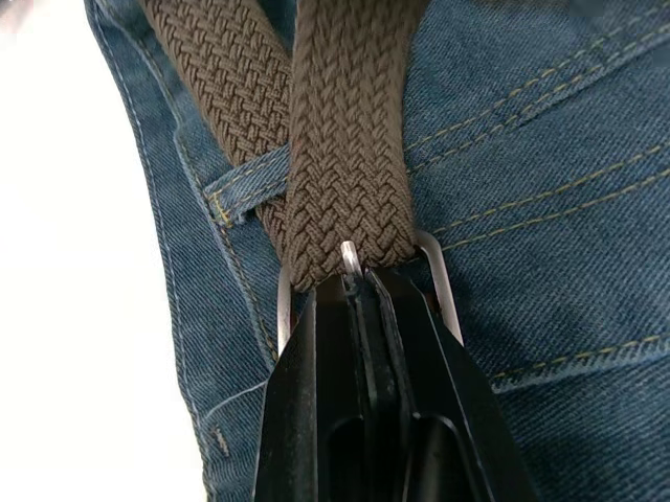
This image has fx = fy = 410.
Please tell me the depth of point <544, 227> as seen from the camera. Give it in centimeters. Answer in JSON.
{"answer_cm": 8.7}
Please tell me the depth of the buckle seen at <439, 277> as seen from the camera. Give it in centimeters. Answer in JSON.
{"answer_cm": 9.0}
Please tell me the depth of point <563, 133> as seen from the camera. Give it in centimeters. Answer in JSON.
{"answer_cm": 9.0}
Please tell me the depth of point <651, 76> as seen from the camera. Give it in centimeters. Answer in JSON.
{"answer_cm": 8.5}
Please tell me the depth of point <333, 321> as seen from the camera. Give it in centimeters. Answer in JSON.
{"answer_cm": 6.8}
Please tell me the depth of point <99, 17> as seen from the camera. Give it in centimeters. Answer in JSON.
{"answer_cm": 16.8}
